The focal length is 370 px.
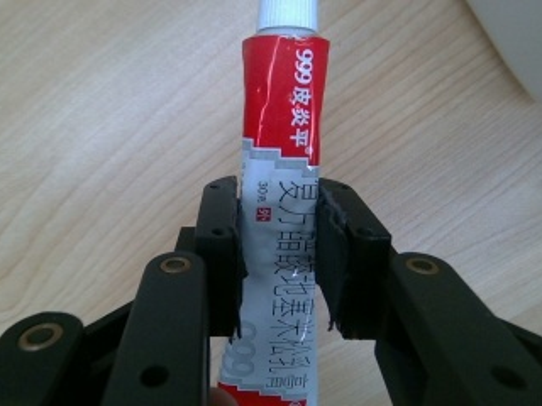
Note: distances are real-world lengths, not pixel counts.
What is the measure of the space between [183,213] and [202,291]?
0.100 metres

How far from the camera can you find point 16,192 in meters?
0.158

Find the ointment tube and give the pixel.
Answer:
[278,170]

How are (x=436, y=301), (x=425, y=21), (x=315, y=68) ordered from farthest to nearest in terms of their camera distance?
(x=425, y=21)
(x=315, y=68)
(x=436, y=301)

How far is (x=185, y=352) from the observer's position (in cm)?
5.3

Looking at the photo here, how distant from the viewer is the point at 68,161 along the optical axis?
15.6 centimetres

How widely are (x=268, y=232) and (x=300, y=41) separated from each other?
0.159 feet

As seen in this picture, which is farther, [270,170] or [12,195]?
[12,195]

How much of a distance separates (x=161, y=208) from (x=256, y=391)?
0.299 ft

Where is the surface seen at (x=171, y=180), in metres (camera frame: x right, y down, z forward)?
(-0.044, -0.010, 0.159)

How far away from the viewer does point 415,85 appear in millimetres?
156

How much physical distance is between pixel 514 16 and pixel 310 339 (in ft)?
0.427

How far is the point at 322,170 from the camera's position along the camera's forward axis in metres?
0.161

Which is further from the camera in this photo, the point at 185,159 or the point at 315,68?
the point at 185,159

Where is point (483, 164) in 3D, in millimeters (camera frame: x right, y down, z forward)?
(89, -16, 163)

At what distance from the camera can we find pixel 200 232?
8.0 cm

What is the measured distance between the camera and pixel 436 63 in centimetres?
15.4

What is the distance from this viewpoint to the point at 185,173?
159mm
